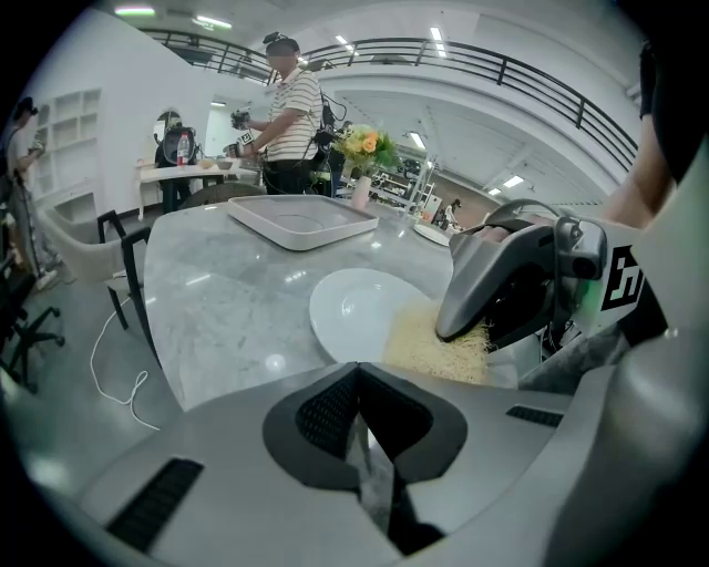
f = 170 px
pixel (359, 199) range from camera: 23.6 inches
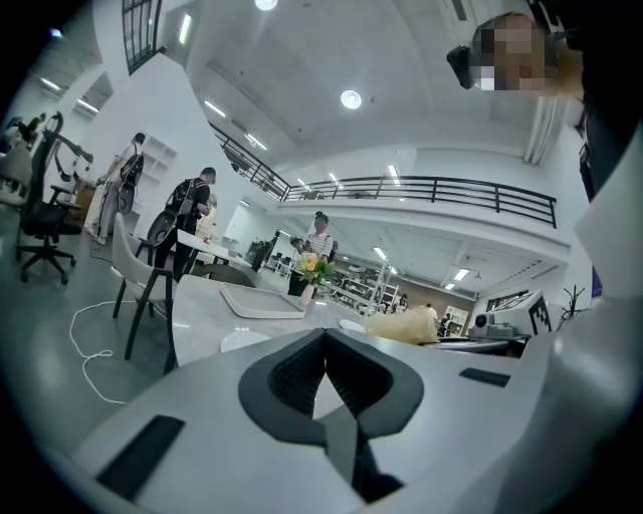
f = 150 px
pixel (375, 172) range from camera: 158.1 inches
